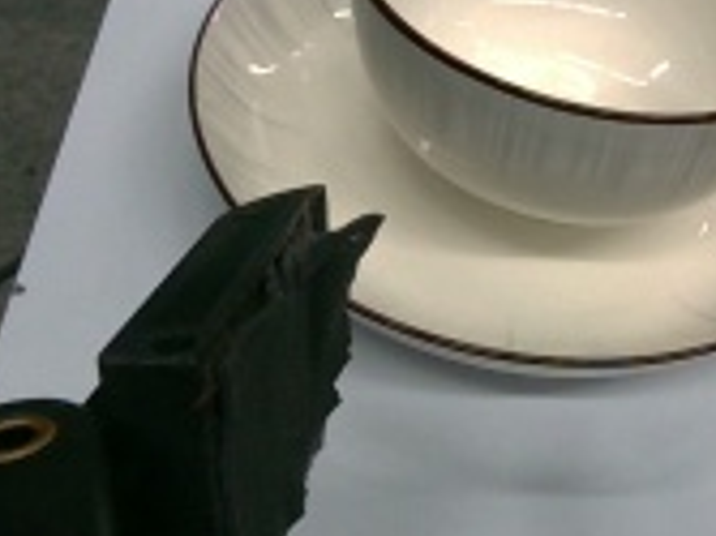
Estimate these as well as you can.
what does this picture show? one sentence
A worn black gripper is in front of a cream cup with a dark brown rim, sitting on a matching saucer on a white surface.
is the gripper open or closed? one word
Closed
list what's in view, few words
cup, saucer, black gripper, white surface
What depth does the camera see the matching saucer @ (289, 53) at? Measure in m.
0.27
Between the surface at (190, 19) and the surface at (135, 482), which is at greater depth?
surface at (190, 19)
